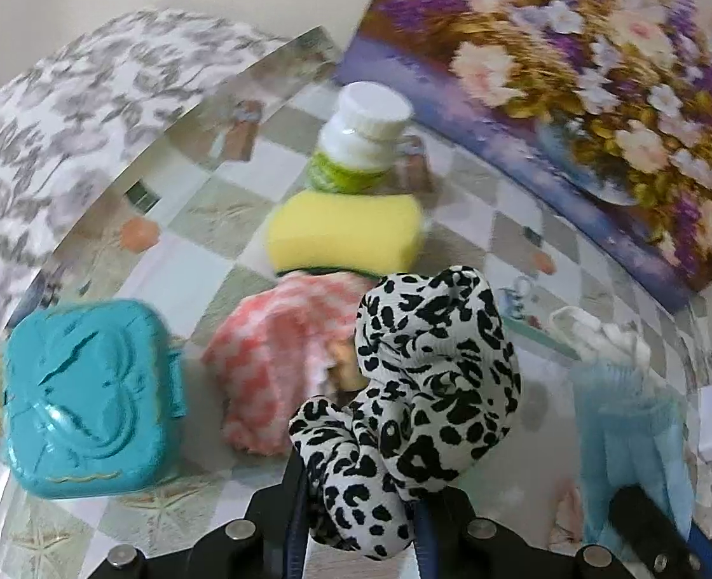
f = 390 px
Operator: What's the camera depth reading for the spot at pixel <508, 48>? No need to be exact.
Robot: 347 mm
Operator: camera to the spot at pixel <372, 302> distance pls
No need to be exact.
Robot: 118 mm
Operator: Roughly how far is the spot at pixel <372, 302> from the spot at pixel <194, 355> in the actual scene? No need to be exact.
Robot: 157 mm
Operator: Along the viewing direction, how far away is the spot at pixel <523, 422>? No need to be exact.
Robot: 277 mm
